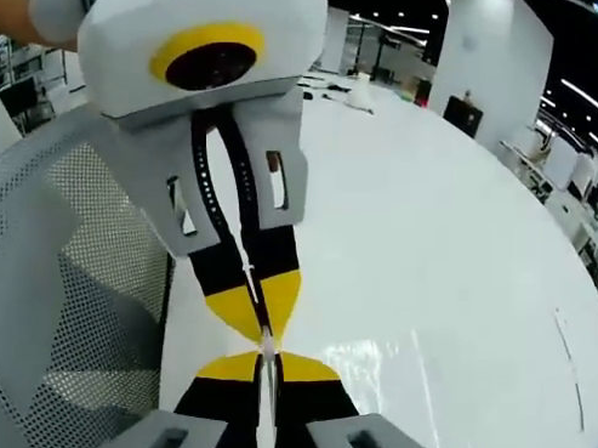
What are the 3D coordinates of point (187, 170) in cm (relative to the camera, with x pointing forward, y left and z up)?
(9.6, 4.5, 2.2)

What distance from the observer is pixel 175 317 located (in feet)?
0.60

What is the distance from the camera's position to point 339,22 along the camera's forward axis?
156.96 inches

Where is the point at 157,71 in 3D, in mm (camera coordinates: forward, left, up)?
(46, 32, 37)

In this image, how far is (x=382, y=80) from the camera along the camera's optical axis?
4536 millimetres

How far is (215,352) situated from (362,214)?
9.75 inches

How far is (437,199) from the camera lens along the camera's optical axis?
422 mm

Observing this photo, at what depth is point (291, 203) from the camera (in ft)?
0.39

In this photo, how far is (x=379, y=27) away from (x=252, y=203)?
18.896 ft

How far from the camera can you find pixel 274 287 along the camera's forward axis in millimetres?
124

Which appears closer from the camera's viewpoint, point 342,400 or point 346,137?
point 342,400

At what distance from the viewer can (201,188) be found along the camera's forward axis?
0.339 feet

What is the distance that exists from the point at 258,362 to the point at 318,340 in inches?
4.55

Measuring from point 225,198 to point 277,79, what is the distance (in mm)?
253

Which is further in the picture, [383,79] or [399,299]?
[383,79]

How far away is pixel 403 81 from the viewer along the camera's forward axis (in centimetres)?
425.3

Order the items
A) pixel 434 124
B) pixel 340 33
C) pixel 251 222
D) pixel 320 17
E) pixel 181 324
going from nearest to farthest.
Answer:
pixel 320 17, pixel 251 222, pixel 181 324, pixel 434 124, pixel 340 33
